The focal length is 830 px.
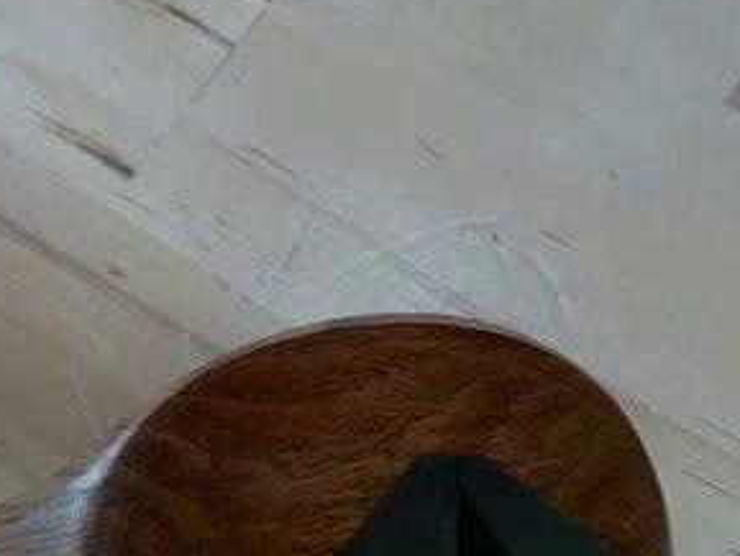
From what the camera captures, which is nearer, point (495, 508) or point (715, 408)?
point (495, 508)

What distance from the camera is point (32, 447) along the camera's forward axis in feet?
0.386

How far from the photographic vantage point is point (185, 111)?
133 mm

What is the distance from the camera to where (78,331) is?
12.3 cm

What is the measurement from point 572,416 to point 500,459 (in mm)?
11

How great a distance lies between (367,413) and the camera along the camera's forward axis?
0.104 m

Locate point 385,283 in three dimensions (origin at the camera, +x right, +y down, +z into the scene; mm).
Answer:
(2, 1, 124)

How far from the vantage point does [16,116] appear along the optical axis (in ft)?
0.438

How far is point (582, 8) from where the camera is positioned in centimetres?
13.8

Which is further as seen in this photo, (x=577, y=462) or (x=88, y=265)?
(x=88, y=265)

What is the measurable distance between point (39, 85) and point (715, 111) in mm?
107

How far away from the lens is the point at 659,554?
0.348ft

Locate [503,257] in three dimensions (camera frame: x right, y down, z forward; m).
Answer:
(0.020, -0.003, 0.125)

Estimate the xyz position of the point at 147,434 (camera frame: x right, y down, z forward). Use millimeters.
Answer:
(-27, 19, 100)

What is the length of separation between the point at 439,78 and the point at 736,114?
1.85 inches

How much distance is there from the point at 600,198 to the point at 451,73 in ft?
0.101

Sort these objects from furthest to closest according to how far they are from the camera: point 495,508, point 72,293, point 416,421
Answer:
point 72,293 > point 416,421 > point 495,508

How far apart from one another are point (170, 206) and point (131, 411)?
0.104ft

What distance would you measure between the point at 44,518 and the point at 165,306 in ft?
0.115

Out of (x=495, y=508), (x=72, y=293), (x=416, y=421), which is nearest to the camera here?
(x=495, y=508)

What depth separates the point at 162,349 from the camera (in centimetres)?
12.2

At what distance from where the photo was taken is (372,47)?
0.448 ft

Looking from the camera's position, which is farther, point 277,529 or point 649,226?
point 649,226
